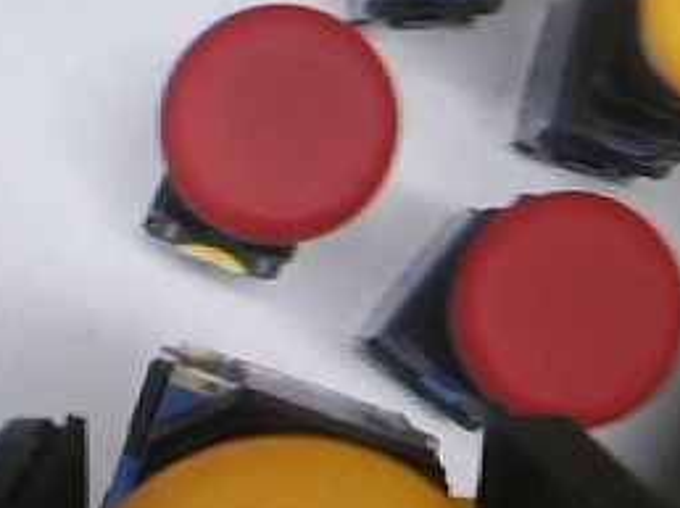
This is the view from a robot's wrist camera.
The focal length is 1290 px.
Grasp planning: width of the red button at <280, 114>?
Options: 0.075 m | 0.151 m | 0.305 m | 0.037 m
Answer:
0.037 m
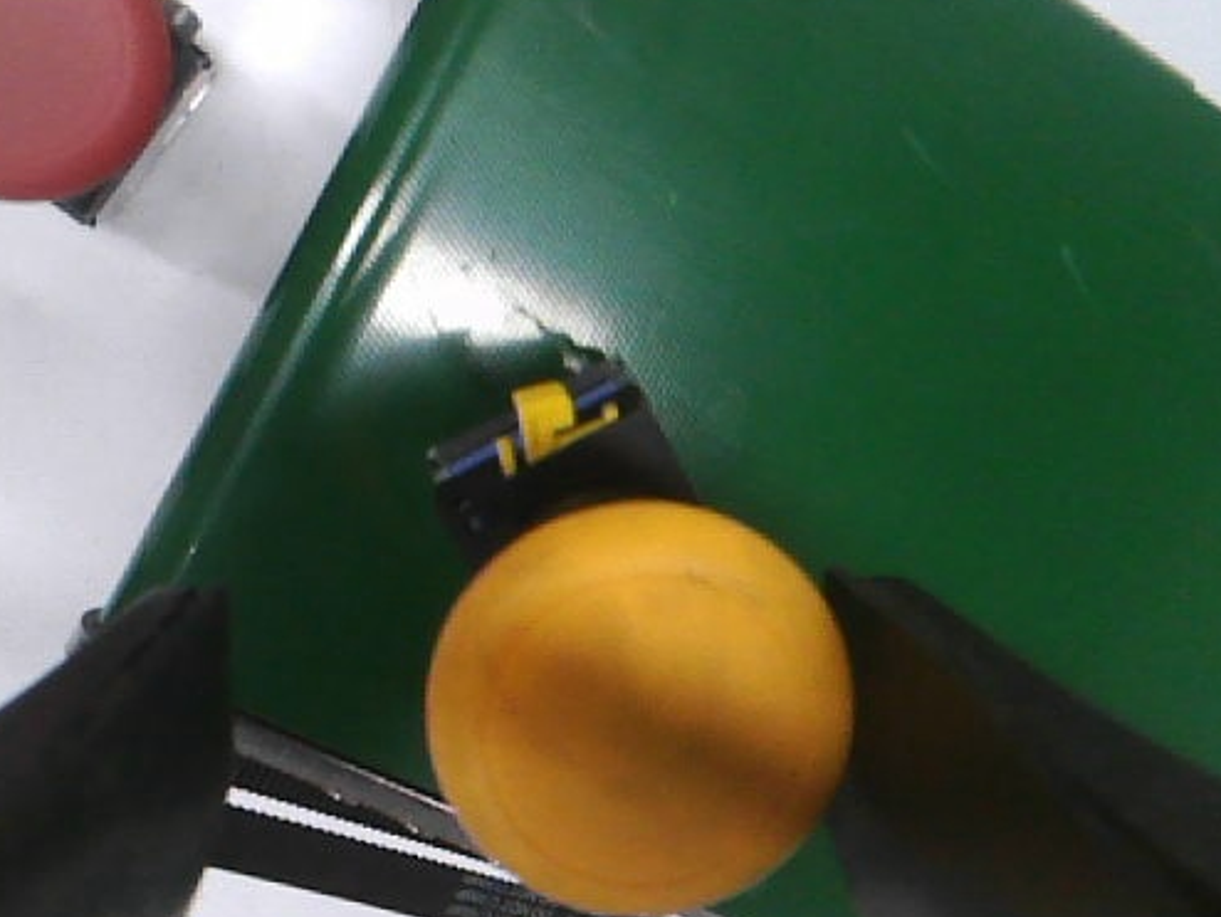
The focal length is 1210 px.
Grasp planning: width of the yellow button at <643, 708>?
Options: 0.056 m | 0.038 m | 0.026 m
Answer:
0.038 m
